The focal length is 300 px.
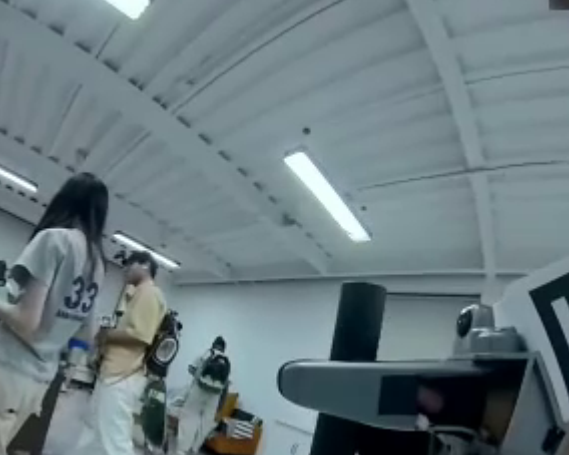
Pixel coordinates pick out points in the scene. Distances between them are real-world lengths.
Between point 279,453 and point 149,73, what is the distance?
12.478 feet

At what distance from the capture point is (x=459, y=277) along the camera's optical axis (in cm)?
338.2

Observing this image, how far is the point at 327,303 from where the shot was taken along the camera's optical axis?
13.526 ft

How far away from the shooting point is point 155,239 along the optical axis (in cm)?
449.0

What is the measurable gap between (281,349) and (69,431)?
295.1 cm

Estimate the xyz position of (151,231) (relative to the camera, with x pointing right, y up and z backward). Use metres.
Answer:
(-2.029, 0.009, -4.439)

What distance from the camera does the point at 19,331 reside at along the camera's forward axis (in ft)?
1.96

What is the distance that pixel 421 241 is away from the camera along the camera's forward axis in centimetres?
337.6

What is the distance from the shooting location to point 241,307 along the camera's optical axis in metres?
4.89

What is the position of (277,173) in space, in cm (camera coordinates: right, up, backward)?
(-6.0, 51.6, -299.9)

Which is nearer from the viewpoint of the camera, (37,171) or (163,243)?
(37,171)

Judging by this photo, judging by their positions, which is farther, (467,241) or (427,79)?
(467,241)

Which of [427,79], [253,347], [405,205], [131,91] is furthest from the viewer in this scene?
[253,347]

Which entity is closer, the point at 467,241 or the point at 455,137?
the point at 455,137

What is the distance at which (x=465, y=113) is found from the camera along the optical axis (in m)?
1.81

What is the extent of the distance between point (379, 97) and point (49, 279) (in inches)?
84.71

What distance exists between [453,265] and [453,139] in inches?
66.84

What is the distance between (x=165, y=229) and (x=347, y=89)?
3.49m

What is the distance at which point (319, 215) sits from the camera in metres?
3.45

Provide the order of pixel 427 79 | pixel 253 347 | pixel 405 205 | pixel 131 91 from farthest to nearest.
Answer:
pixel 253 347, pixel 405 205, pixel 131 91, pixel 427 79

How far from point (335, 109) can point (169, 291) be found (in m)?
4.79

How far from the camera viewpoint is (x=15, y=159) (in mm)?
3091

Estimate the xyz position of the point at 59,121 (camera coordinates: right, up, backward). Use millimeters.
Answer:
(-2226, 1265, -2680)
